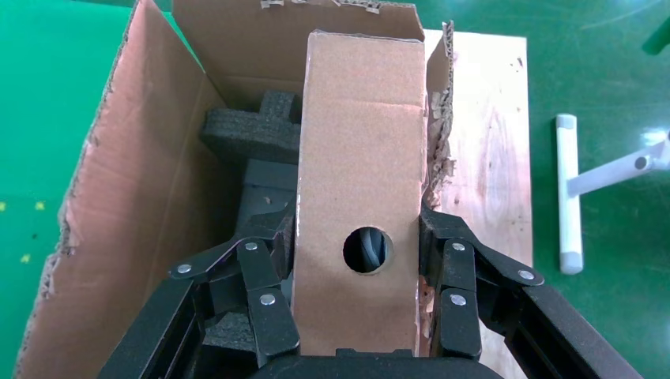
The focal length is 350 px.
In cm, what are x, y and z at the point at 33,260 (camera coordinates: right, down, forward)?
(-41.7, 9.3, 46.8)

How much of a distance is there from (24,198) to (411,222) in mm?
582

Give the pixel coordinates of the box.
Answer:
[359,158]

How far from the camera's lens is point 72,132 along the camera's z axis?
1.635ft

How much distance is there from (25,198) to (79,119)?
0.132 meters

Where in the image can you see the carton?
(135, 205)

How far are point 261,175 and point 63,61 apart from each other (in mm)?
353

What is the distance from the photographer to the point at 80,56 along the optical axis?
517 mm

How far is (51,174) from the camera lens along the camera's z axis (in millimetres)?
488

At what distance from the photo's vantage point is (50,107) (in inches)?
19.81

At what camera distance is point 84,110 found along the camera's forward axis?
50.4 centimetres

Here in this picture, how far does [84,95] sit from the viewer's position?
0.507 m

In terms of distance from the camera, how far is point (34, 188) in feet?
1.588

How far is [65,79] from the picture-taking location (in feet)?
1.676

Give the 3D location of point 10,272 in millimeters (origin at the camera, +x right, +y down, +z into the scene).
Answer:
(-444, 108, 465)

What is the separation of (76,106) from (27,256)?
22.2cm
